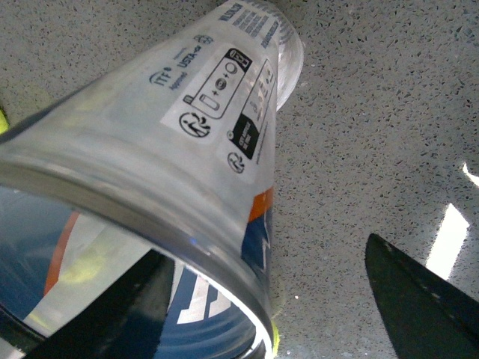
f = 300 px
> Which gripper-frame move puts the fingers right at the tennis can at (187, 142) in centimeters? Answer in a sentence.
I'd say 2.2cm to the left, 4.1cm up and 0.9cm back.
